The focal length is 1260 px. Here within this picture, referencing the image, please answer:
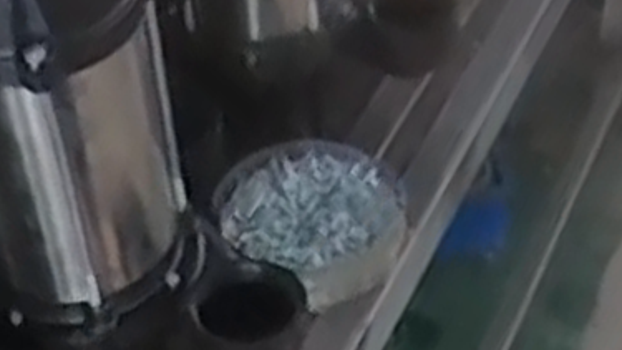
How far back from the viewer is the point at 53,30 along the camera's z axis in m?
0.630

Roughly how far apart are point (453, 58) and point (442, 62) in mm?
12

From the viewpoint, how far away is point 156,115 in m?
0.752

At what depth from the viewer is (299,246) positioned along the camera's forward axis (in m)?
0.906

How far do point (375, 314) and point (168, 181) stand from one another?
0.643ft

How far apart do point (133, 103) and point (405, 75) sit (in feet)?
1.231

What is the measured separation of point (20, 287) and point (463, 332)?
53.01 inches

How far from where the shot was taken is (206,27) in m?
0.949

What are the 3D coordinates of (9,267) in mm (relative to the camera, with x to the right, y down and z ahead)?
(-182, 56, 756)

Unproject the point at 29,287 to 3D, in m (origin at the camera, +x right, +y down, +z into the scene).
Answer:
(-0.170, 0.068, 0.756)

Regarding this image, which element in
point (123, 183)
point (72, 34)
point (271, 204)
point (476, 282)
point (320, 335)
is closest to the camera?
point (72, 34)

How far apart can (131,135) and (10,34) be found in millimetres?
119

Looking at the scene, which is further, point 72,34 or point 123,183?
point 123,183

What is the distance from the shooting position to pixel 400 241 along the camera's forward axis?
3.015 ft

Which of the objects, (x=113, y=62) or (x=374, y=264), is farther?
(x=374, y=264)

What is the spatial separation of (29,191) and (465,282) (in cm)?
144.5

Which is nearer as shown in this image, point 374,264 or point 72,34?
point 72,34

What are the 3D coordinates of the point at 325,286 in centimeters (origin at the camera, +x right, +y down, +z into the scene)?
(1.0, 7.7, 87.1)

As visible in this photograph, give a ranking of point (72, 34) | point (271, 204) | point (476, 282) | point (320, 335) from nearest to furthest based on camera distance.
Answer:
point (72, 34), point (320, 335), point (271, 204), point (476, 282)

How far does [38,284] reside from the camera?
753 millimetres

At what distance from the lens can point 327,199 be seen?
0.954 meters

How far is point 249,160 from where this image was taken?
0.981 m

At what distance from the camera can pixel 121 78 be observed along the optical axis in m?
0.705
